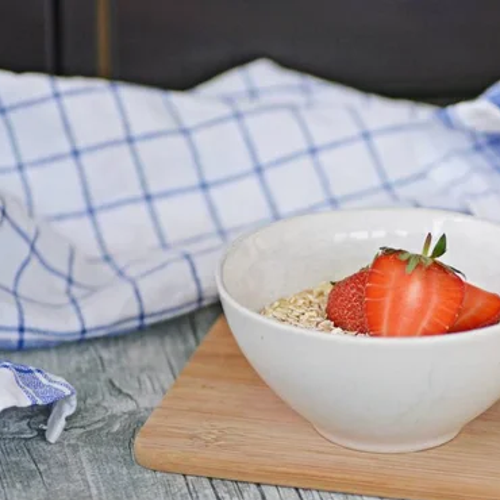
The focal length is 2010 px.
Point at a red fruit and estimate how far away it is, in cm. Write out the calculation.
Position in the image: (412, 293)
Edges: (365, 312), (458, 276)
Size in the image = √((458 − 365)² + (312 − 276)²) = 100 px
Actual size ≈ 3.7 cm
Depth = focal length × actual size / size in the image = 2010 × 3.7 / 100 = 74.4 cm
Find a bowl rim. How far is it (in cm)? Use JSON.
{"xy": [391, 339], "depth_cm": 70.6}
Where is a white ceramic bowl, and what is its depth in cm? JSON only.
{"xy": [387, 368], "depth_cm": 71.1}
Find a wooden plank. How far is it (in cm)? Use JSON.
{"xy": [465, 465], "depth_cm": 74.2}
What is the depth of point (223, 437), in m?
0.76
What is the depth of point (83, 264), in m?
0.90
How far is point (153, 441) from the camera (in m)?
0.76
